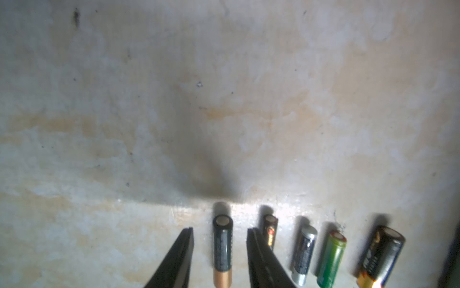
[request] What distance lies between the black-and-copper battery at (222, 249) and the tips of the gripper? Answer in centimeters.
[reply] 1.7 centimeters.
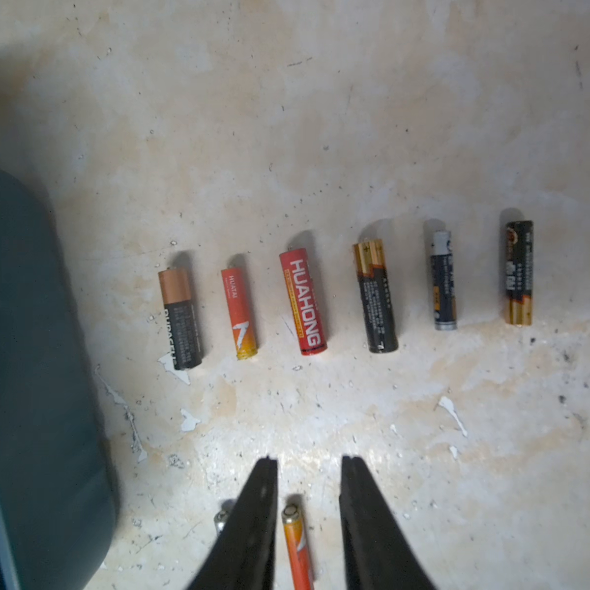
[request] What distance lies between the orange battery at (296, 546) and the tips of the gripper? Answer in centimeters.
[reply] 10.1 centimeters.
